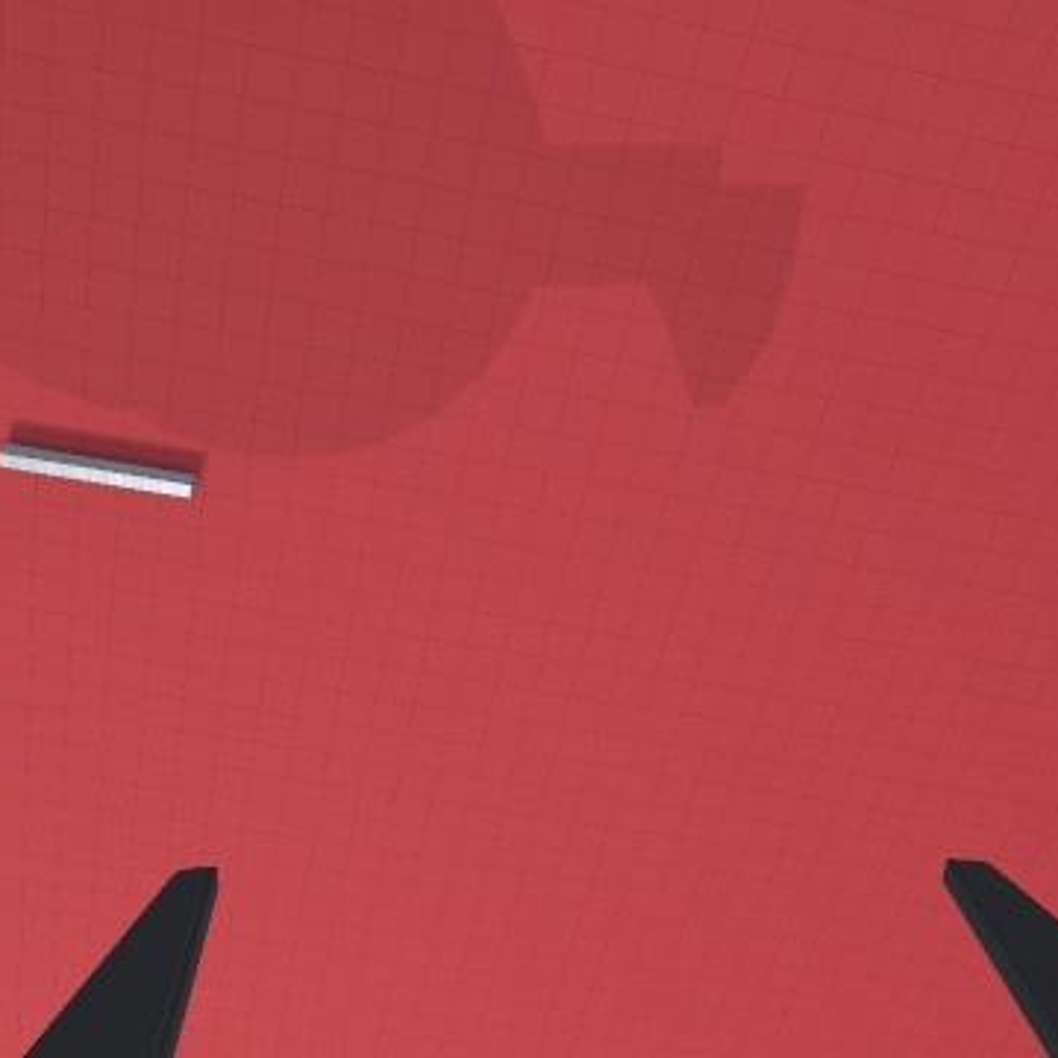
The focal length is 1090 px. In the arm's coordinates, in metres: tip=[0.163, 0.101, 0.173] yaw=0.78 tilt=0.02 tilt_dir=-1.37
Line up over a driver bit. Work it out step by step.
Driver bit: pixel (98, 471)
Where the gripper would land: (531, 550)
Gap right in the image ≈ -0.096 m
Gap up in the image ≈ 0.023 m
Image right, in the arm's axes = (cos(yaw), sin(yaw)) = (cos(0.78), sin(0.78)) = (0.711, 0.703)
Image up, in the arm's axes = (-sin(yaw), cos(yaw)) = (-0.703, 0.711)
Move = gap right · image right + gap up · image up = -0.096 · (0.711, 0.703) + 0.023 · (-0.703, 0.711) = (-0.084, -0.051) m
Goal = tip + move = (0.163, 0.101) + (-0.084, -0.051) = (0.079, 0.050) m
Distance to move = √((-0.084)² + (-0.051)²) = 0.098 m
Lined up to begin with (within 0.02 m)? 0.098 ≥ 0.02, so no
